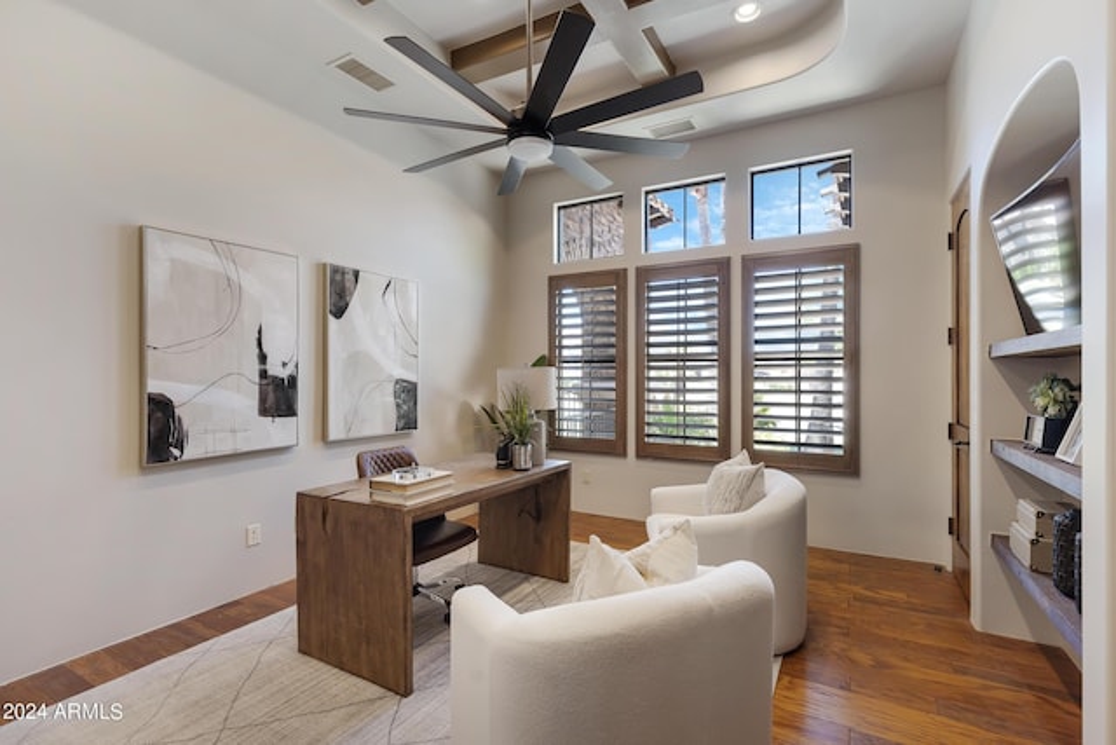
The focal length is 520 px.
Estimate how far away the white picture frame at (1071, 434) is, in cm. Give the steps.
Edges: (1079, 403), (1070, 464)
Real size ≈ 23.1 cm
Size in the image = √((1079 - 1070)² + (464 - 403)²) = 62 px
Distance from the camera = focal length × real size / size in the image = 520 × 23.1 / 62 = 193.7 cm
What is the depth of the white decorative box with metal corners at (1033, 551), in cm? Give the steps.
Edges: (1012, 522), (1050, 574)
Real size ≈ 27.3 cm
Size in the image = √((1050 - 1012)² + (574 - 522)²) = 64 px
Distance from the camera = focal length × real size / size in the image = 520 × 27.3 / 64 = 221.8 cm
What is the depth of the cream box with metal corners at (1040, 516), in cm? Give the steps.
Edges: (1015, 510), (1065, 510)
Real size ≈ 21.4 cm
Size in the image = 1065 - 1015 = 50 px
Distance from the camera = focal length × real size / size in the image = 520 × 21.4 / 50 = 222.6 cm
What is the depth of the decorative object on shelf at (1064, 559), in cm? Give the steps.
Edges: (1070, 507), (1065, 597)
Real size ≈ 33.8 cm
Size in the image = √((1070 - 1065)² + (597 - 507)²) = 90 px
Distance from the camera = focal length × real size / size in the image = 520 × 33.8 / 90 = 195.3 cm
